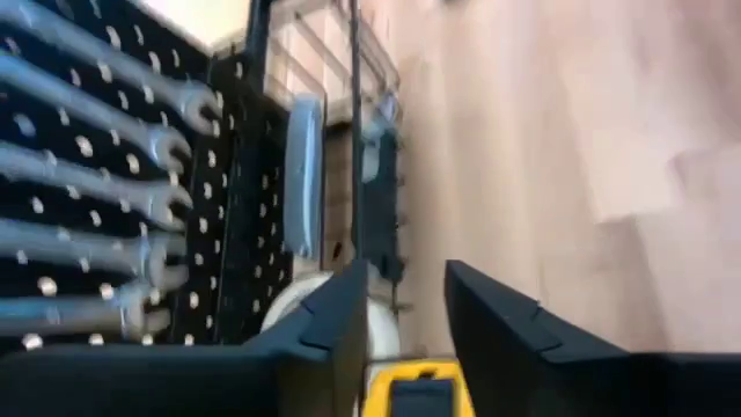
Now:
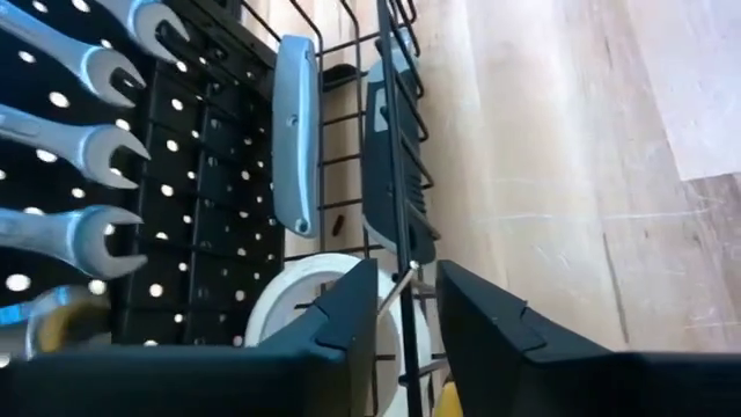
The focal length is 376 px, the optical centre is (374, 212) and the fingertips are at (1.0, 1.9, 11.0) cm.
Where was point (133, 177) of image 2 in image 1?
[181, 216]
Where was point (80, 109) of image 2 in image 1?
[147, 170]
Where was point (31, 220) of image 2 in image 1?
[114, 249]
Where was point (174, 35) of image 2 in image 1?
[212, 115]
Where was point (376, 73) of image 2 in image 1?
[364, 135]
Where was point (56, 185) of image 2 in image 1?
[129, 226]
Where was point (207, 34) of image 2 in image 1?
[237, 105]
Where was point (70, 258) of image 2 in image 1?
[137, 275]
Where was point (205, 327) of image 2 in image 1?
[228, 330]
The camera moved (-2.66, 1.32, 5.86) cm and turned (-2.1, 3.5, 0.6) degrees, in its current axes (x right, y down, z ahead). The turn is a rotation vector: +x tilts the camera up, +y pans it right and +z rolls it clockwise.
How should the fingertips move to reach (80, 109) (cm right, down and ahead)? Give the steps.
Match in image 1: (147, 170)
Lens distortion: small
Corrected for the turn = (147, 170) rotated by (2.1, -3.5, -0.6) degrees = (113, 157)
Shift in y = 157 - 109 = 48 px
Pixels from centre = 157 - 212 = -55 px
Depth = (focal length * move down - pixels from centre * move ahead) / shift = (376 * 1.32 - (-55) * 5.86) / 48 = (496.32 - (-322.3)) / 48 = 818.62 / 48 = 17.1 cm
Right of the camera ~ -13.6 cm
Down from the camera ~ -4.7 cm
From the fingertips = (right, down, depth) - fingertips = (-13.6, -4.7, 17.1) - (1.0, 1.9, 11.0) = (-14.6, -6.6, 6.1) cm
Would closing now pinch that exact spot? no
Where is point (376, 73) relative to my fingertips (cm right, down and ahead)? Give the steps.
Match in image 1: (364, 135)
Lens distortion: small
Corrected for the turn = (364, 135) rotated by (2.1, -3.5, -0.6) degrees = (340, 120)
Shift in y = 120 - 73 = 47 px
Pixels from centre = 120 - 212 = -92 px
Depth = (focal length * move down - pixels from centre * move ahead) / shift = (376 * 1.32 - (-92) * 5.86) / 47 = (496.32 - (-539.12)) / 47 = 1035.44 / 47 = 22.0 cm
Right of the camera = (x - centre x) * depth / focal length = (376 - 374) * 22.0 / 376 = 0.1 cm
Down from the camera = (y - centre y) * depth / focal length = (73 - 212) * 22.0 / 376 = -8.1 cm
From the fingertips = (right, down, depth) - fingertips = (0.1, -8.1, 22.0) - (1.0, 1.9, 11.0) = (-0.9, -10.0, 11.0) cm
Would closing now pinch that exact spot? no
